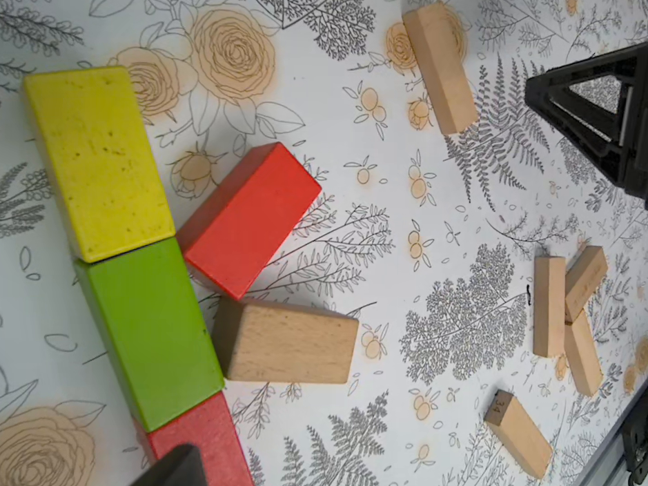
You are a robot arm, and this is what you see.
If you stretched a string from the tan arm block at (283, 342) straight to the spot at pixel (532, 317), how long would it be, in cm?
Estimated: 23.3 cm.
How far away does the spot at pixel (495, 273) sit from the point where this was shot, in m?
It's 0.329 m away.
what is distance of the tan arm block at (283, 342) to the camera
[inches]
It's 8.5 in away.
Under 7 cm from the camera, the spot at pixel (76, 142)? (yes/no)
No
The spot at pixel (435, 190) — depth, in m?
Its depth is about 0.294 m.
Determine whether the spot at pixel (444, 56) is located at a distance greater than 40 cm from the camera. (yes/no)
No
